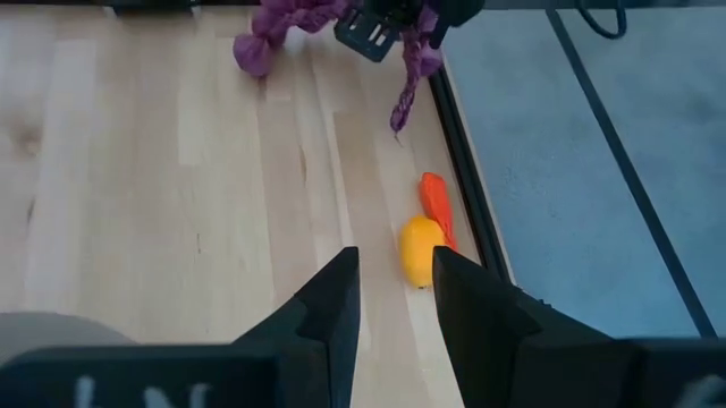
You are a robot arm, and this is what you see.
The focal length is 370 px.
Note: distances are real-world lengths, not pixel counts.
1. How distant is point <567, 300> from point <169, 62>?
1411 mm.
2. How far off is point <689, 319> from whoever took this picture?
1366 mm.
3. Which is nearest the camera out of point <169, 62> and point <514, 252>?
Point <169, 62>.
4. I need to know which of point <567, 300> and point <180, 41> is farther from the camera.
Point <567, 300>.
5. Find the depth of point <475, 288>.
77 mm.
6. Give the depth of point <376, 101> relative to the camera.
498 mm.
